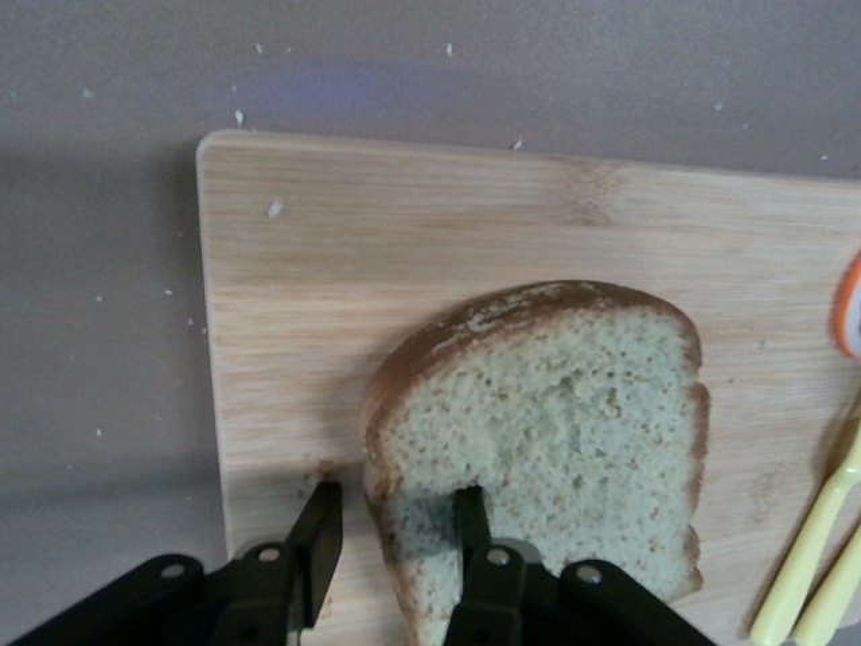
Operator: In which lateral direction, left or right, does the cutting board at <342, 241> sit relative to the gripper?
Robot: left
